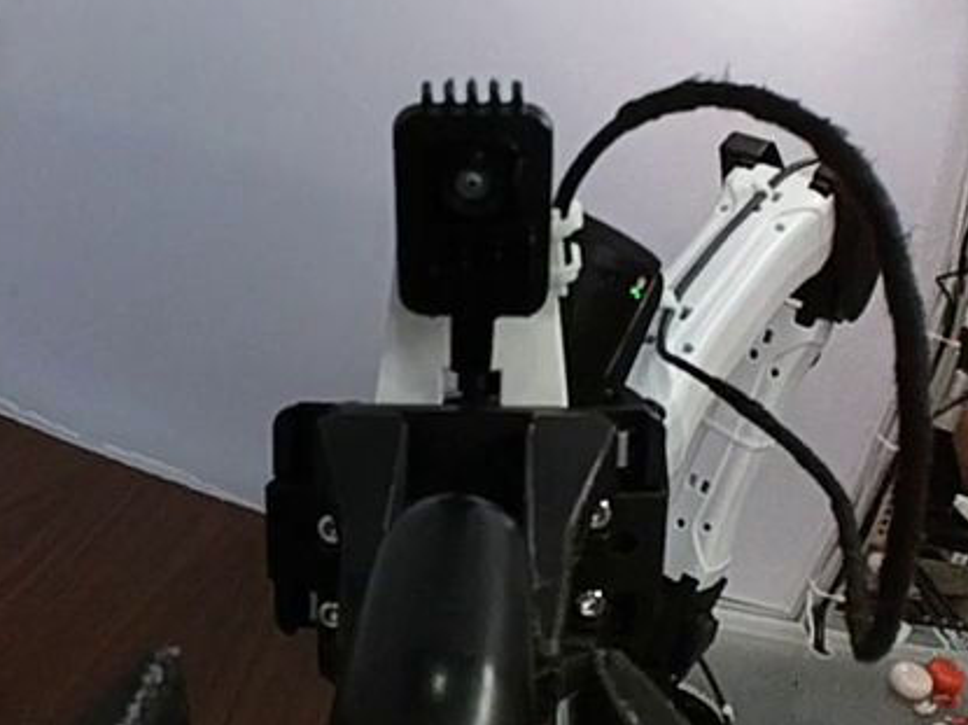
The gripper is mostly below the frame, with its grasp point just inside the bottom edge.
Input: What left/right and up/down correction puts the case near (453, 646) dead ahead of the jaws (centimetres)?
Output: Move 0.8 centimetres right and 1.5 centimetres up.
